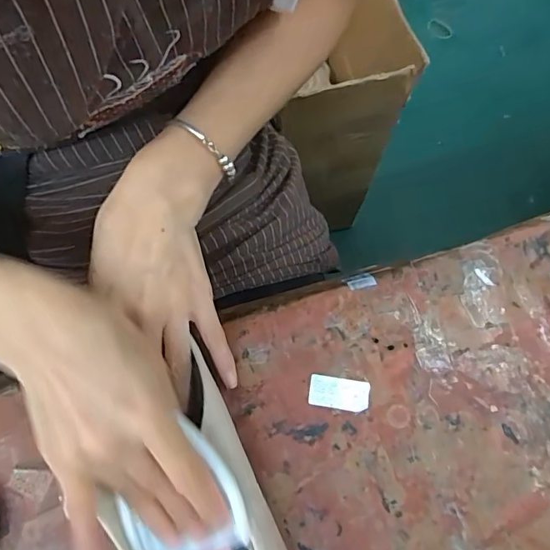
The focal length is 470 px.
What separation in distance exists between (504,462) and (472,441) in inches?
0.91

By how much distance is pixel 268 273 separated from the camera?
1.427 ft

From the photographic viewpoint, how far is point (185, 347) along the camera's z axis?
0.957 ft

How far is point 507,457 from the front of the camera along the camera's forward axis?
313 millimetres

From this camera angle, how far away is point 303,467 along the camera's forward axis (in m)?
0.308

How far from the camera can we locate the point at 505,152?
1.390 meters

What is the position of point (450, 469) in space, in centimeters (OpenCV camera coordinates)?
(11.4, 12.6, 31.0)

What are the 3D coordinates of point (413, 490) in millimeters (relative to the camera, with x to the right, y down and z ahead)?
(89, 138, 306)

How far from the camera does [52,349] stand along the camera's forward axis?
231mm

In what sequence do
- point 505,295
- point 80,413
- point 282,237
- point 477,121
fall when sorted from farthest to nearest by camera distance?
point 477,121 → point 282,237 → point 505,295 → point 80,413

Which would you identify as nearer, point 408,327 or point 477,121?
point 408,327

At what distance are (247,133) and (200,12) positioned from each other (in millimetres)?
97

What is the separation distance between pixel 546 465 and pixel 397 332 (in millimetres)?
124

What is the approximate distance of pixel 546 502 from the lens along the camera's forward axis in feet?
1.000

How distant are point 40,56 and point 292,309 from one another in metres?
0.222

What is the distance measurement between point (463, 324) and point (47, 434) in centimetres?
27.6

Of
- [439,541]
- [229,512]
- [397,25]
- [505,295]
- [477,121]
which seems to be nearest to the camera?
[229,512]

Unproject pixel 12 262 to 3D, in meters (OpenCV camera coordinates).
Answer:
(-0.139, -0.007, 0.243)

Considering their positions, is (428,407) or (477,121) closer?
(428,407)

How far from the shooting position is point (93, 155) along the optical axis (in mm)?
322

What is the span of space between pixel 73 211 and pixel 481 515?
1.124 feet

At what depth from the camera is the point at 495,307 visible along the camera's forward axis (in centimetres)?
34.8
